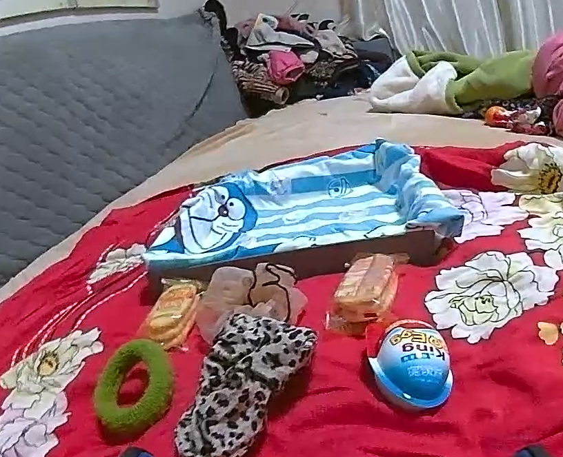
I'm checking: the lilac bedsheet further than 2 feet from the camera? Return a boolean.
I'd need a view that shows the lilac bedsheet, and this one doesn't.
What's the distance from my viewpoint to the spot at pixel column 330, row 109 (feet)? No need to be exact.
Roughly 5 feet.
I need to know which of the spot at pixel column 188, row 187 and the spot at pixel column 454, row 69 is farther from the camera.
The spot at pixel column 454, row 69 is the more distant one.
